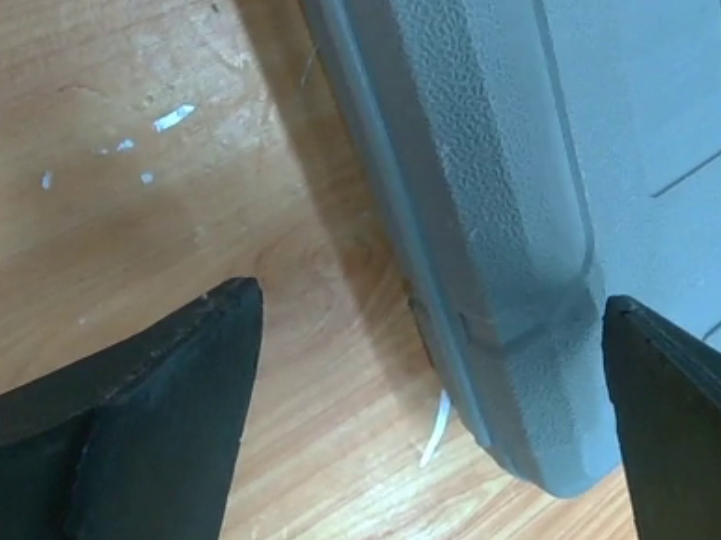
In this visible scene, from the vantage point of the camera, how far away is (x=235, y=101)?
0.501 feet

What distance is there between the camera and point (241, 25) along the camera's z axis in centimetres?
14.9

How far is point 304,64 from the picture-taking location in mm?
157

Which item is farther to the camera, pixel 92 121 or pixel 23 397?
pixel 92 121

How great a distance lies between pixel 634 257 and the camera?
0.152 meters

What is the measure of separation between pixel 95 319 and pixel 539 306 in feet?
0.291

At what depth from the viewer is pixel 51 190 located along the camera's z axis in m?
0.141

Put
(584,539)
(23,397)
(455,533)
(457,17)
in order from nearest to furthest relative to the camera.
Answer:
1. (23,397)
2. (457,17)
3. (455,533)
4. (584,539)

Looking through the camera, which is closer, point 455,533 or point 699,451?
point 699,451

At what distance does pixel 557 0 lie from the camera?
0.123 metres

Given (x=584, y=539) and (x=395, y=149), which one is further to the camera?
(x=584, y=539)

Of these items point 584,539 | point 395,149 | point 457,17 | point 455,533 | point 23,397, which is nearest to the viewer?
point 23,397

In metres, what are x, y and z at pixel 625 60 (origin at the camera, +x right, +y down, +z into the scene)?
(0.051, -0.041, 0.135)

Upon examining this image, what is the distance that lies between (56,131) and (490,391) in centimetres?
10.2

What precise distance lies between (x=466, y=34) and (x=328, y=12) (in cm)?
2.8

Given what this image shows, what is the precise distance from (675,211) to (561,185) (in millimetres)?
36

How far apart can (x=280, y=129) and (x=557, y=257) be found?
0.065m

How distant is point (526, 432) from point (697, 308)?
0.052 metres

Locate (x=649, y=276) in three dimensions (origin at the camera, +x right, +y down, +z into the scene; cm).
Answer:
(6.4, 0.2, 15.6)

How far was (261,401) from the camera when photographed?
17.5 cm

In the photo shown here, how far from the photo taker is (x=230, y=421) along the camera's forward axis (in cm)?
13.5

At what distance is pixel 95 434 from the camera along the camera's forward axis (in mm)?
83

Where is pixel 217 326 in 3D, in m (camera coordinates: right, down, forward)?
(-0.023, 0.009, 0.124)
